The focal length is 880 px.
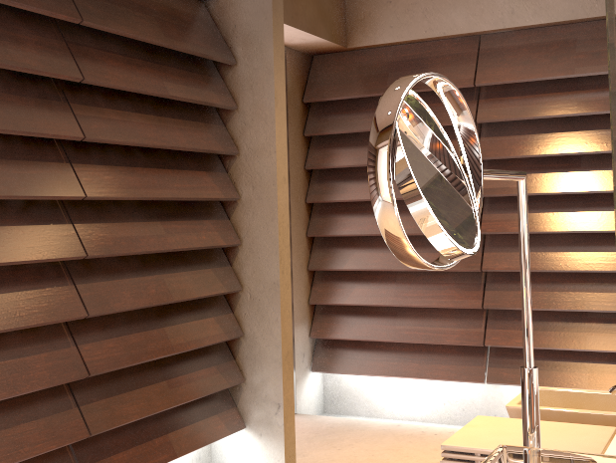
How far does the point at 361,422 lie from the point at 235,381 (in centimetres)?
119

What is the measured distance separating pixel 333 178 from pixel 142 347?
2.13 m

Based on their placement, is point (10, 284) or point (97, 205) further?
point (97, 205)

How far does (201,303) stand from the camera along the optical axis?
3551 mm

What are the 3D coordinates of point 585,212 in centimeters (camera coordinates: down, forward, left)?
(-9, 437, -135)

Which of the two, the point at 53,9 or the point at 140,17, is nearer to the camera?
the point at 53,9

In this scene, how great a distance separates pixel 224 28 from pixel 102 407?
1672mm

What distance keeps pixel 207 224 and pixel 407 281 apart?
1.60 m

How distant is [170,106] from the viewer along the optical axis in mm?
3395

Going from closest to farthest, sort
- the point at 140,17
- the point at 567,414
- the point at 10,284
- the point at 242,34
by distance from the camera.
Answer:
the point at 10,284 < the point at 567,414 < the point at 140,17 < the point at 242,34

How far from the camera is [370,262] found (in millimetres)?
4833

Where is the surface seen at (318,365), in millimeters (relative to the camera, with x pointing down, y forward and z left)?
(747, 4983, -58)

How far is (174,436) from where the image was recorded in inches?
129

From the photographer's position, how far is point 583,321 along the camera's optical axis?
441 centimetres

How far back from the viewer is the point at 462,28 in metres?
4.63

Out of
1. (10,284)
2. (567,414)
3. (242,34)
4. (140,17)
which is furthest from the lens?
(242,34)

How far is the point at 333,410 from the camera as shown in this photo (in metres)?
5.13

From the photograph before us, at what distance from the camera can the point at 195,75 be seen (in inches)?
138

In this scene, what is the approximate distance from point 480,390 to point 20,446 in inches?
111

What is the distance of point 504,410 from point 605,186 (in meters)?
1.28

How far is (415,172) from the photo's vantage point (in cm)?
77

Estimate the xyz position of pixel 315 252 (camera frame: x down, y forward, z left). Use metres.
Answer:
(0.12, 5.01, -0.04)

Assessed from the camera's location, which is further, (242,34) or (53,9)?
(242,34)
